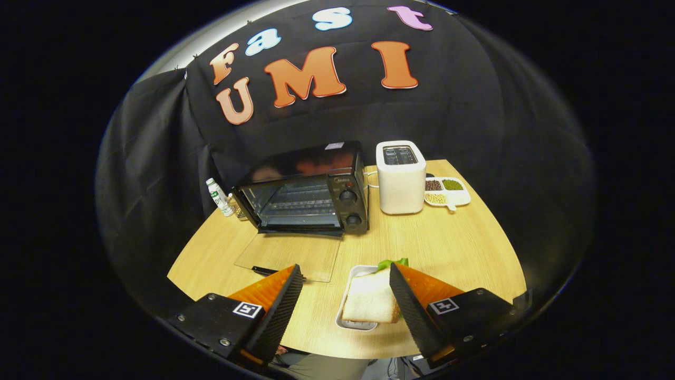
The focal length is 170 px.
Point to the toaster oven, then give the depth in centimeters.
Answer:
(306,190), 56.3 centimeters

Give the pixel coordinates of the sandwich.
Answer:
[370,298]

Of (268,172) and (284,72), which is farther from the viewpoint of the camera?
(284,72)

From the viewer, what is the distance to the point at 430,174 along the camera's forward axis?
55.8 centimetres

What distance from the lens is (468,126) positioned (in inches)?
21.68

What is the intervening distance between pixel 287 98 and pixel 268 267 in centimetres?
74.7

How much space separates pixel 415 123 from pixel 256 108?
2.430ft

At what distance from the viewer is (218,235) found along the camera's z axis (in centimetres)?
53.1

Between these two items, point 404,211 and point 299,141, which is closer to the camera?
point 404,211

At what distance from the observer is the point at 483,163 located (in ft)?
2.06

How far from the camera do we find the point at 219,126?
0.74 m

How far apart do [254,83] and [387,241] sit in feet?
3.03

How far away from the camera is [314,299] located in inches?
11.43

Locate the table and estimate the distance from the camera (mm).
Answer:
[448, 248], 322 mm

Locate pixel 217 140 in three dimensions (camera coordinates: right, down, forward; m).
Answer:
(-0.778, -0.403, 0.801)

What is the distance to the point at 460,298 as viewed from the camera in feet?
0.21

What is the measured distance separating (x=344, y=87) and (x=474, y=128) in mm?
604

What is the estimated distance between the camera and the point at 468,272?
254 millimetres

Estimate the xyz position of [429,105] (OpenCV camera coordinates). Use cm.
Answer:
(35.4, -43.0, 54.6)

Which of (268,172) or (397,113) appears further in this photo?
(397,113)
